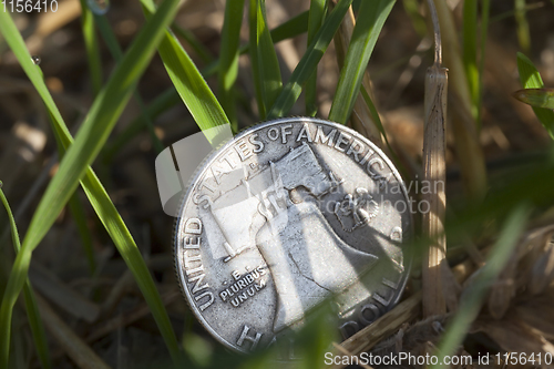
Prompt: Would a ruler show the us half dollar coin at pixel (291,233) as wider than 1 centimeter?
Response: yes

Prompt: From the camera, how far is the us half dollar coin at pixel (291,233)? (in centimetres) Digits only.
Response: 8.6

